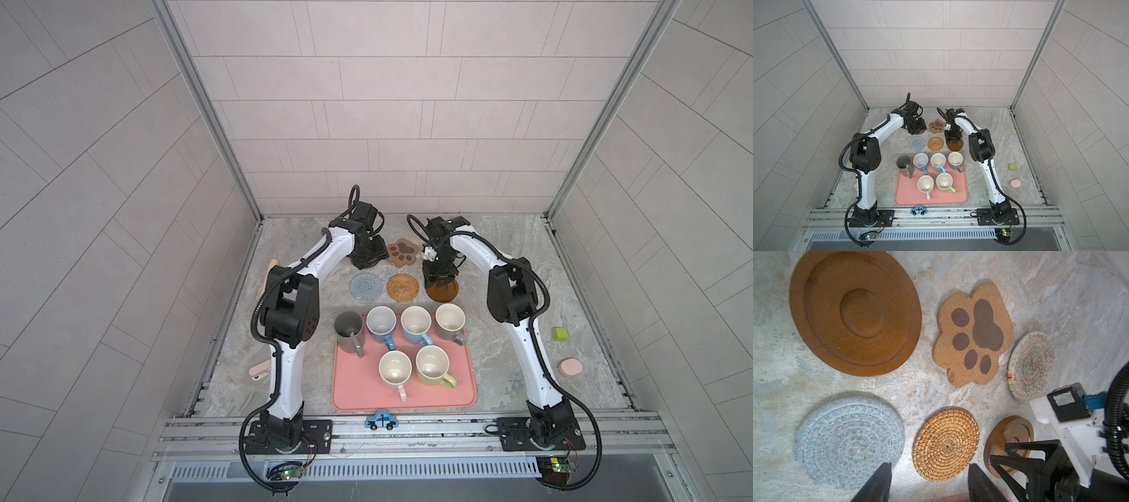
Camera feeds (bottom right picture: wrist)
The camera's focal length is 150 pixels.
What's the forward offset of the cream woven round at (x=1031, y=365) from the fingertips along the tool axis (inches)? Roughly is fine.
7
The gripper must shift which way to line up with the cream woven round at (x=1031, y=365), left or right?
right
